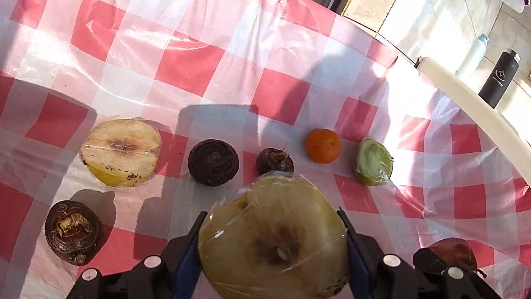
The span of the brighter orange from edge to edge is 4.4 cm.
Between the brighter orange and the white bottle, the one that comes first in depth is the brighter orange.
